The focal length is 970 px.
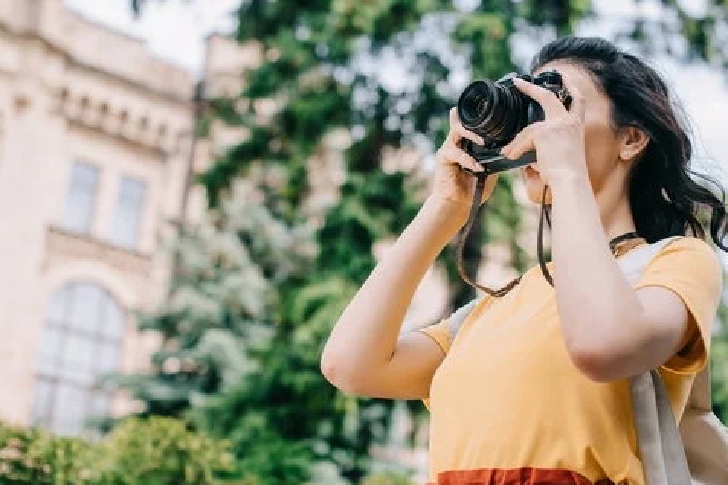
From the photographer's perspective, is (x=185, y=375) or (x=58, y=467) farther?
(x=185, y=375)

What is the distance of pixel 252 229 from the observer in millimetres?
15387

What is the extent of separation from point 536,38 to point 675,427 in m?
8.22

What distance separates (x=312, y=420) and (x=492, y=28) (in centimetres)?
404

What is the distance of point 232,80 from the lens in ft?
66.5

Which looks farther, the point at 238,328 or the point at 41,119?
the point at 41,119

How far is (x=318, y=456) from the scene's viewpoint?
32.1 ft

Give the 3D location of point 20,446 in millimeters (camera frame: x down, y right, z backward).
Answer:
(1079, -1820, -5197)

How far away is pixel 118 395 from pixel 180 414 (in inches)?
216

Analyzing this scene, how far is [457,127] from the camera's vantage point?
1769 mm

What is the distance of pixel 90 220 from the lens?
19.5 meters

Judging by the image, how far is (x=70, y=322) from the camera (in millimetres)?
18698

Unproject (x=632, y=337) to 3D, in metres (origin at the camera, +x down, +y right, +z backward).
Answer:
(0.13, 0.37, -1.35)

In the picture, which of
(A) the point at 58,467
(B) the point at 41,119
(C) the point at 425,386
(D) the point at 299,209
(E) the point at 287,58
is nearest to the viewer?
(C) the point at 425,386

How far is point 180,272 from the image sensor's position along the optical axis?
15414 millimetres

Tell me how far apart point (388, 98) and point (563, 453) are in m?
7.98

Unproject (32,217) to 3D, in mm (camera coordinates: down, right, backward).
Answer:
(-480, -6297, -18540)

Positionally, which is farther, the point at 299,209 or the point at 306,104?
the point at 299,209

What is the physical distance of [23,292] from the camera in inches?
715

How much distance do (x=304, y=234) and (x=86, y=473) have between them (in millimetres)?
9969

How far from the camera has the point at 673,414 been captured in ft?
4.97

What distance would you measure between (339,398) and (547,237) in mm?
2321

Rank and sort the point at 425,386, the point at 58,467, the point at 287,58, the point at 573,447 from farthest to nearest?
the point at 287,58, the point at 58,467, the point at 425,386, the point at 573,447
